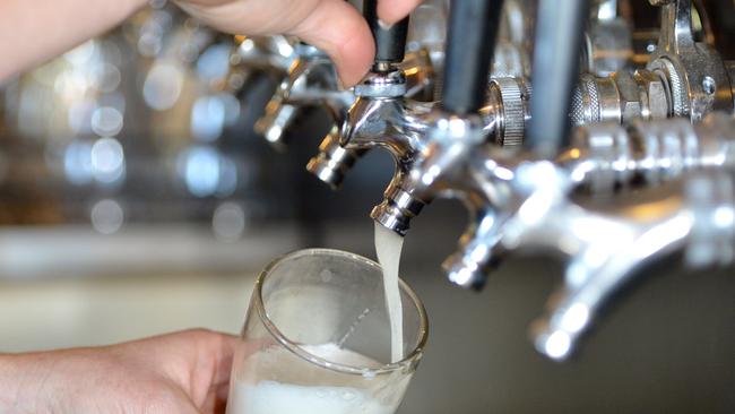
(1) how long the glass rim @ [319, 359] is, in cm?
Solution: 9.1cm
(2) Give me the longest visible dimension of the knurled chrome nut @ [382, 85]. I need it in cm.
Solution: 2.4cm
